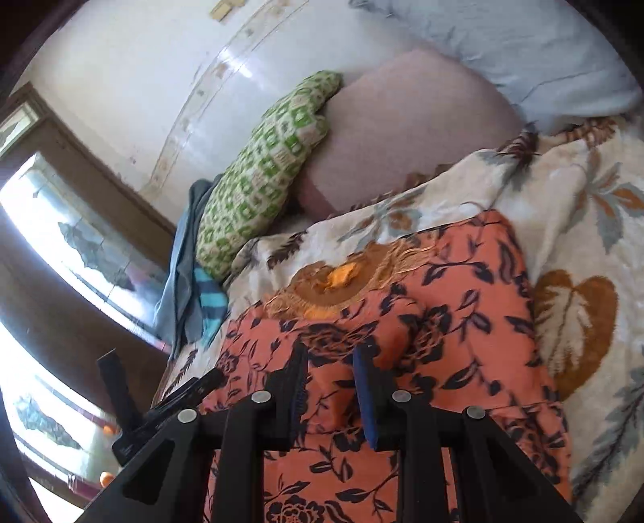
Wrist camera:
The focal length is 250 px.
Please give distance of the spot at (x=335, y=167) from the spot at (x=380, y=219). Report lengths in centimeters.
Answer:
15.1
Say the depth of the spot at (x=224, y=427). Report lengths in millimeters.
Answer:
64
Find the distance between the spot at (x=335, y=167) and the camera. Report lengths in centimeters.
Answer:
46.0
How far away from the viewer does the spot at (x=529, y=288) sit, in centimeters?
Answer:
17.2
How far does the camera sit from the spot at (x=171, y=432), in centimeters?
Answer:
5.6
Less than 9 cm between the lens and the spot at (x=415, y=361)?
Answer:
No
